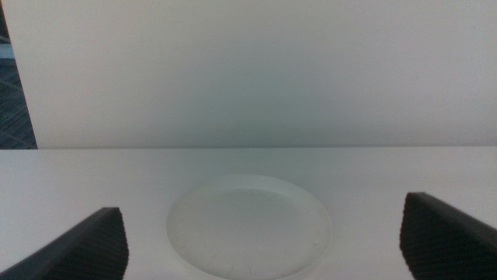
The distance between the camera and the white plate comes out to 40.5 cm.
